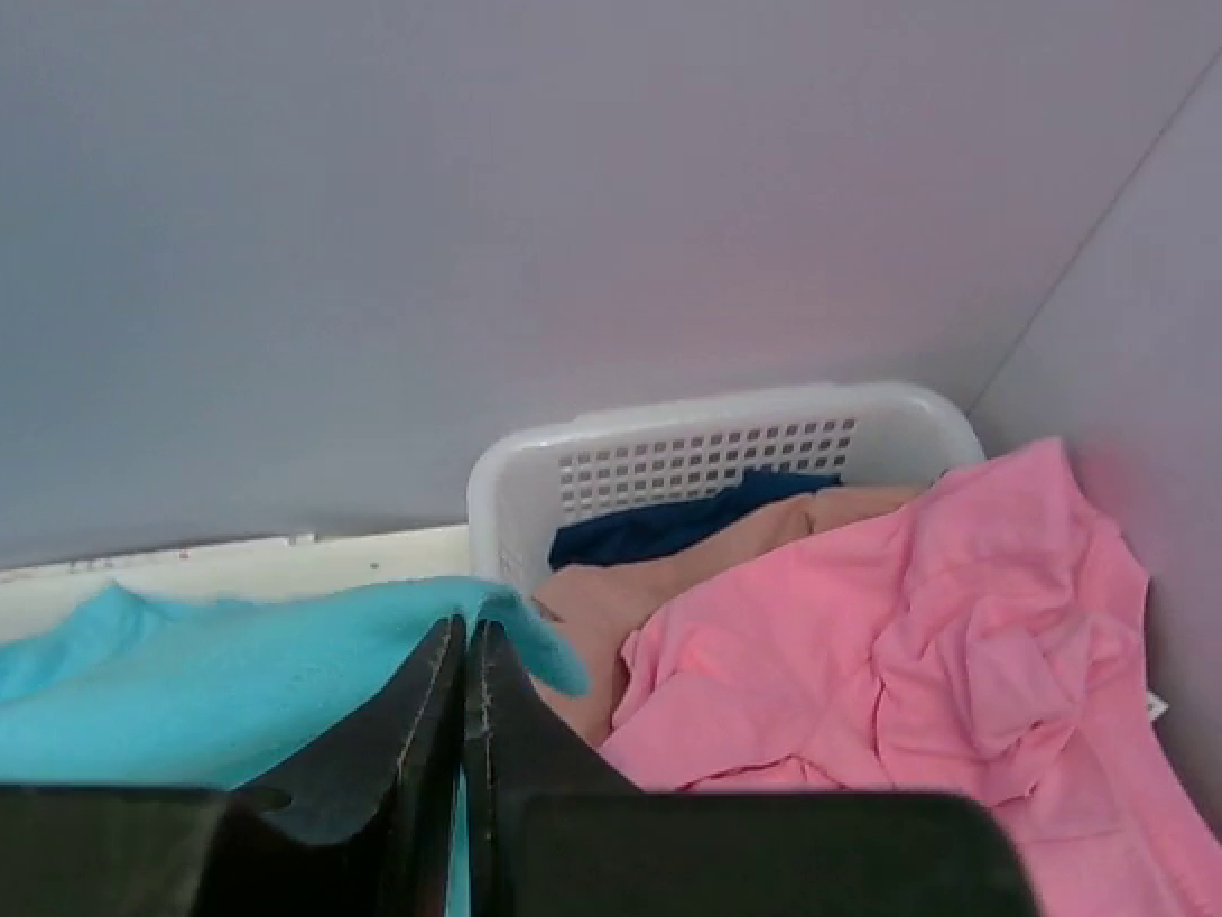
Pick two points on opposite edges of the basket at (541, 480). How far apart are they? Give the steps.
Physical size ~ 25.9 cm
Edge pixels: (469, 527), (940, 397)
Size in pixels = sqrt((940 - 469)**2 + (527 - 397)**2) = 489 px
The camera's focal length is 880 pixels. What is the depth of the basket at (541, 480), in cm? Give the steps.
Distance from the camera = focal length * physical size / size in pixels = 880 * 25.9 / 489 = 46.6 cm
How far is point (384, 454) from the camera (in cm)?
50.7
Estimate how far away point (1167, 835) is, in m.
0.34
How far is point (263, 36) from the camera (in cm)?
27.8
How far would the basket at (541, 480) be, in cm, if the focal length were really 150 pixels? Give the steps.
Distance from the camera = focal length * physical size / size in pixels = 150 * 25.9 / 489 = 7.9 cm
